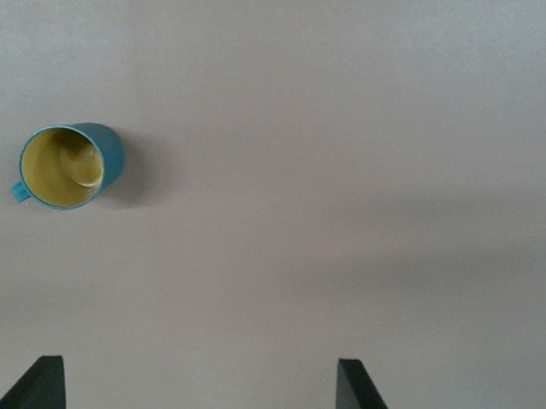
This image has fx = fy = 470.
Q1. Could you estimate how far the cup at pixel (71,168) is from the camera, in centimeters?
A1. 51.2 centimeters

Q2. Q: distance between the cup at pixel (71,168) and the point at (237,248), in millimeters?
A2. 215 millimeters

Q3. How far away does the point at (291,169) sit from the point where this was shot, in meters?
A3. 0.540 meters

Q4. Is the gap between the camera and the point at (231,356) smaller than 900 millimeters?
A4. Yes

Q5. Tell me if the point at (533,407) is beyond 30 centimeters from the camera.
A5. Yes

